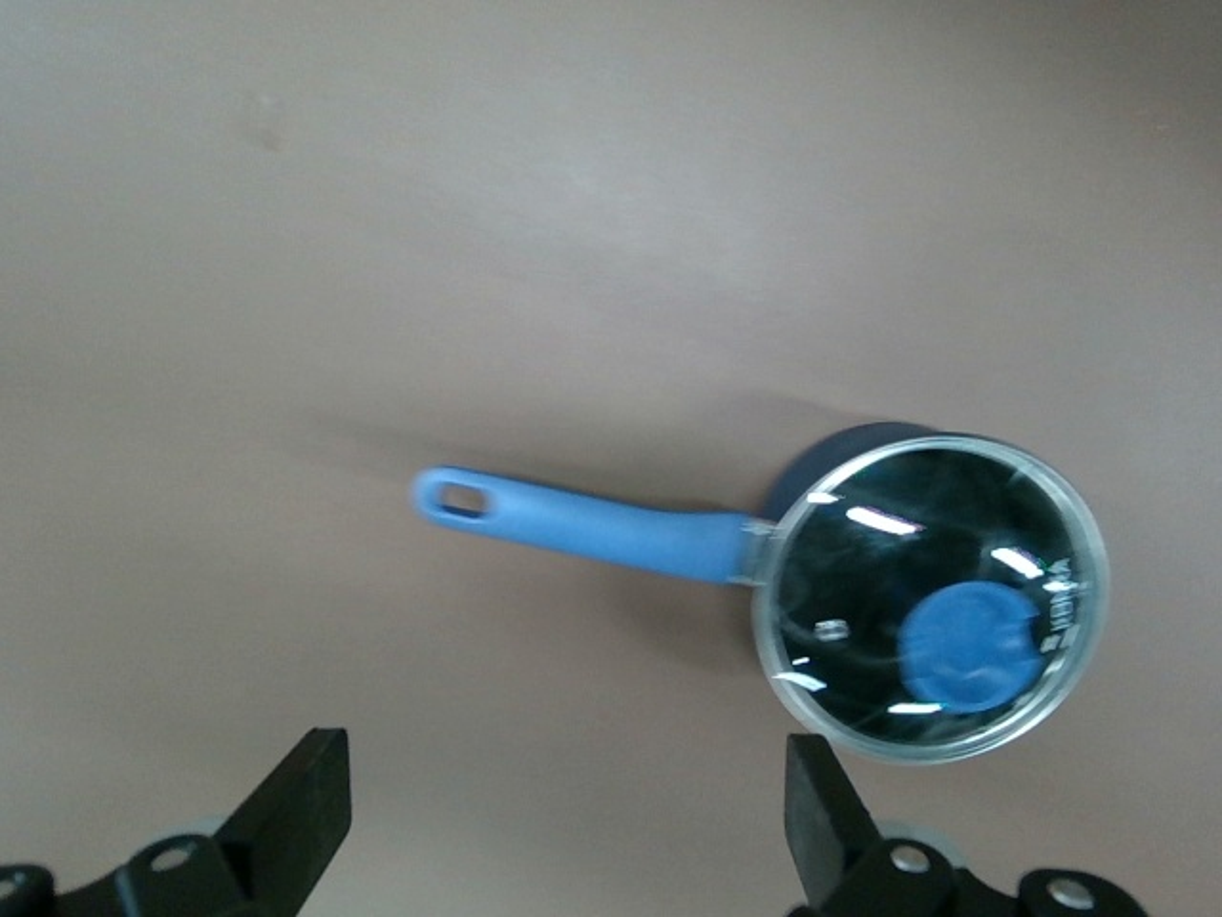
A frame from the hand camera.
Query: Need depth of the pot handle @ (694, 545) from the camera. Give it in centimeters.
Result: 36 cm
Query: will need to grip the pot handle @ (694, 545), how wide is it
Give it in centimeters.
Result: 3 cm
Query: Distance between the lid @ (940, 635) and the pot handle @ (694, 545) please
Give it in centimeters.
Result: 12 cm
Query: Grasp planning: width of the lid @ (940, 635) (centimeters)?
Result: 17 cm
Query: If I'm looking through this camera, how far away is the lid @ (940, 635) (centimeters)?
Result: 32 cm
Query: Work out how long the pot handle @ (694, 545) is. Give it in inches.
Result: 7 in
